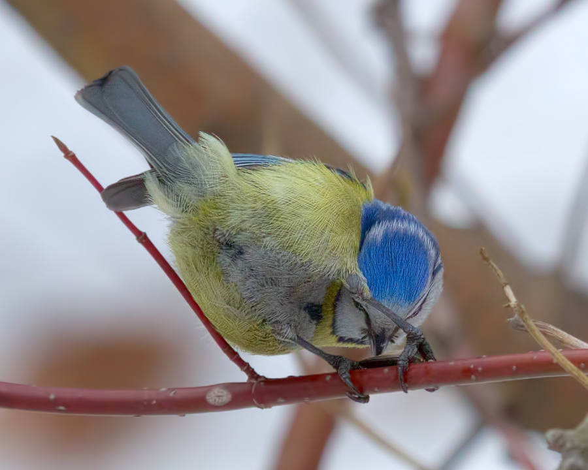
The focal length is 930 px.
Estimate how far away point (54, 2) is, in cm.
23.9
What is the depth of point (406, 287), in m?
0.19
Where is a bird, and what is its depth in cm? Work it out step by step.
Pixel: (276, 238)
Edge pixels: (75, 97), (433, 356)
Apparent size = √((433 - 75)² + (356 - 97)²) = 442 px
Physical size ≈ 9.2 cm
Depth = focal length · physical size / apparent size = 930 · 9.2 / 442 = 19.4 cm
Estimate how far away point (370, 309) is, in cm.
19.1
